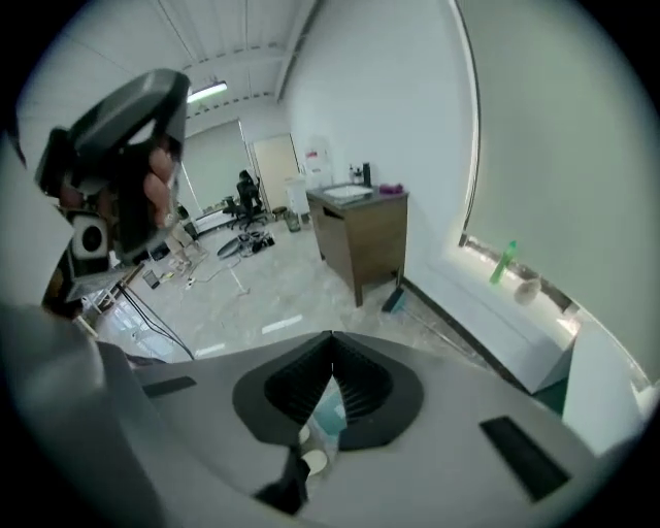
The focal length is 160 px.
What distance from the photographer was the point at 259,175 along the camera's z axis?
337.8 cm

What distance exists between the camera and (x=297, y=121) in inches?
86.86

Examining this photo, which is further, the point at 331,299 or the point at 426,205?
the point at 331,299

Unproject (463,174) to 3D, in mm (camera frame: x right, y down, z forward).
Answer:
(663, -432, 592)

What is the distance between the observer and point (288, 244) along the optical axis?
2.29m

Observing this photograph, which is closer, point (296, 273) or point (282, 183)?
point (296, 273)

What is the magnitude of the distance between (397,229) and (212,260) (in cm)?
272.8

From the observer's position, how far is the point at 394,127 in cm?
76.7

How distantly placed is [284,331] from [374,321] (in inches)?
26.71

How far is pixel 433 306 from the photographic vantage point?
1027 mm

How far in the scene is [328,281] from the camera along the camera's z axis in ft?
4.95

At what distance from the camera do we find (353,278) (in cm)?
104.7

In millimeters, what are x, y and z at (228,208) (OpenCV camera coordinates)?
(-2640, -1299, 3418)

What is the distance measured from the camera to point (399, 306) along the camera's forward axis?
3.690 ft

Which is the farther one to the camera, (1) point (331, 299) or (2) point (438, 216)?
(1) point (331, 299)

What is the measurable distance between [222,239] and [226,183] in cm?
177.9

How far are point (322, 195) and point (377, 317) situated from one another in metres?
1.01
